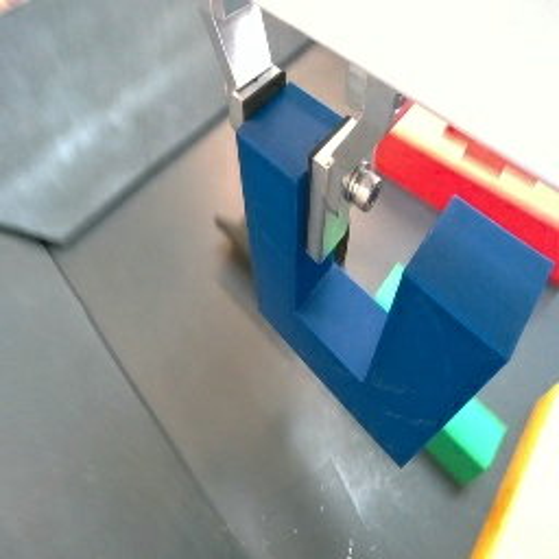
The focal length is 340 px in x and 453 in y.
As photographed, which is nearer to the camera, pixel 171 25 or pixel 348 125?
pixel 348 125

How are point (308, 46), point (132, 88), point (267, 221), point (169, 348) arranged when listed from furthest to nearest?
1. point (308, 46)
2. point (132, 88)
3. point (169, 348)
4. point (267, 221)

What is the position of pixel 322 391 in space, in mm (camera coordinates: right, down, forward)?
(46, 80, 323)

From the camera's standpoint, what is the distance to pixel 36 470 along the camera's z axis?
23.0cm

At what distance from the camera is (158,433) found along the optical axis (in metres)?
0.30

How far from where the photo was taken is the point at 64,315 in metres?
0.35

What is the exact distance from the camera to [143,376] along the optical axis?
0.34 metres

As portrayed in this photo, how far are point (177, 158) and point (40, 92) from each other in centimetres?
16.9

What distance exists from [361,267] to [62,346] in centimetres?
31.0

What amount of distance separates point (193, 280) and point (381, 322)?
266 millimetres

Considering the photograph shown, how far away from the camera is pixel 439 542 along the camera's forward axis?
26.4 centimetres

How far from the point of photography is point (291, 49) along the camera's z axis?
57.8 centimetres

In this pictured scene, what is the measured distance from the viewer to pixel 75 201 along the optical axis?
42.5 cm

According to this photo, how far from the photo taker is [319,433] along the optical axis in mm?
306

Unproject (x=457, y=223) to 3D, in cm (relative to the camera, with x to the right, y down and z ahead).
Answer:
(5.8, -1.3, 10.6)

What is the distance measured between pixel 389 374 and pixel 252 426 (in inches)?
8.04

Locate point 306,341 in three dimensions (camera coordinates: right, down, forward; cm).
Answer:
(1.7, 2.4, 17.8)

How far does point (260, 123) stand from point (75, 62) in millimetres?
416

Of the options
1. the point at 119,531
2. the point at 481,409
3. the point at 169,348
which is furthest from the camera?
the point at 169,348

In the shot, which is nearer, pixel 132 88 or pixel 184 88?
pixel 132 88

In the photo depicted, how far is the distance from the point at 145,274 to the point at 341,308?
291mm

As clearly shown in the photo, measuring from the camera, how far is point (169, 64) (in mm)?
484

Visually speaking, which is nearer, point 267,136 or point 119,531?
point 267,136
